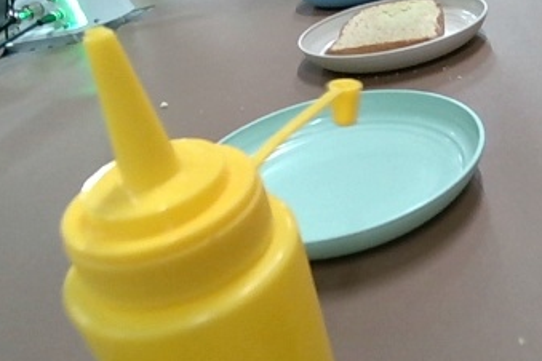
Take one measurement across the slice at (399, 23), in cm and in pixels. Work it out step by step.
True span ≈ 10.7 cm
Edge pixels: (339, 36), (441, 15)
Apparent span = sqrt((441 - 339)^2 + (36 - 15)^2) = 104 px
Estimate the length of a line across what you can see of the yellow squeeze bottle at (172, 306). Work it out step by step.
True span ≈ 4.2 cm
Edge pixels: (80, 331), (308, 270)
Apparent span = sqrt((308 - 80)^2 + (331 - 270)^2) = 236 px
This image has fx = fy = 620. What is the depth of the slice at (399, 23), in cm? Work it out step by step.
Depth = focal length * true span / apparent span = 620 * 10.7 / 104 = 63.8 cm
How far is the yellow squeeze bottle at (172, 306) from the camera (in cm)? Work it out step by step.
Depth = focal length * true span / apparent span = 620 * 4.2 / 236 = 11.0 cm
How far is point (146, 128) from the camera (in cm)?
10.5
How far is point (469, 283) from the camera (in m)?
0.30
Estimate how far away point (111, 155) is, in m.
0.54
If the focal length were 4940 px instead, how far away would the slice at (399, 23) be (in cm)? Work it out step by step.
Depth = focal length * true span / apparent span = 4940 * 10.7 / 104 = 508.2 cm
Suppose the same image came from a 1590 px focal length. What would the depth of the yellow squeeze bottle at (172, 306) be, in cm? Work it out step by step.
Depth = focal length * true span / apparent span = 1590 * 4.2 / 236 = 28.3 cm
